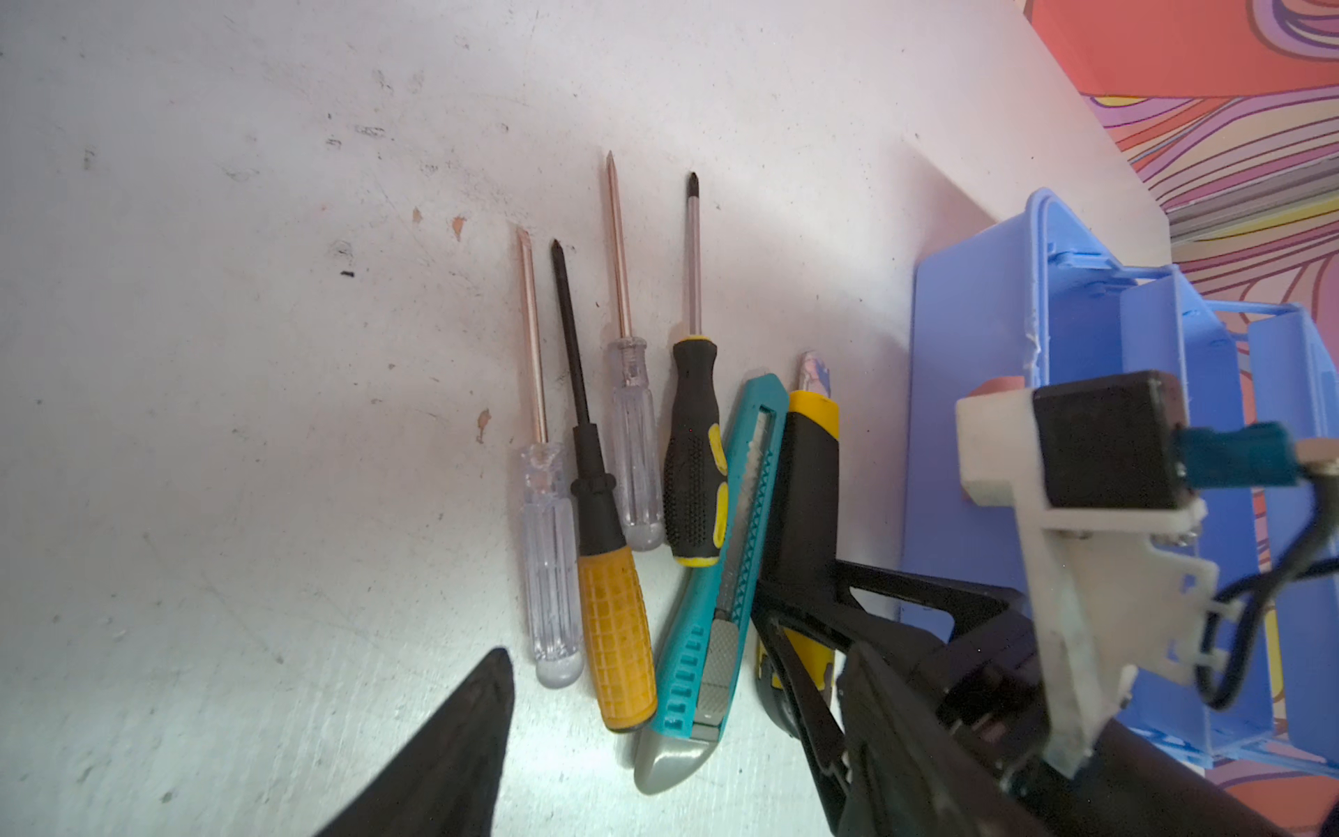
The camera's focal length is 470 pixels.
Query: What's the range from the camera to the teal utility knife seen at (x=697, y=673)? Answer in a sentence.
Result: The depth of the teal utility knife seen at (x=697, y=673) is 7.0 inches.
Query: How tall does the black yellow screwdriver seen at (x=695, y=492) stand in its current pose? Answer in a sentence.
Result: In this pose, the height of the black yellow screwdriver seen at (x=695, y=492) is 0.9 inches.
